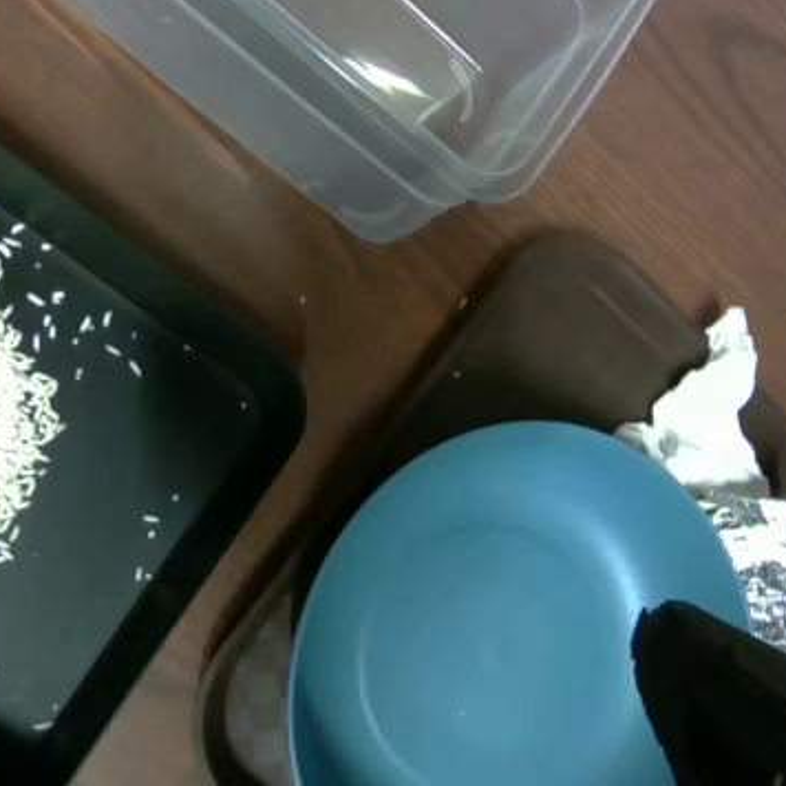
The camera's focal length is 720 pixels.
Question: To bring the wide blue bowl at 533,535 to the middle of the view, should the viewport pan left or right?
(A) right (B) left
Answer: A

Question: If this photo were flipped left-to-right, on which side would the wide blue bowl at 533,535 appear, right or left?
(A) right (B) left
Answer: B

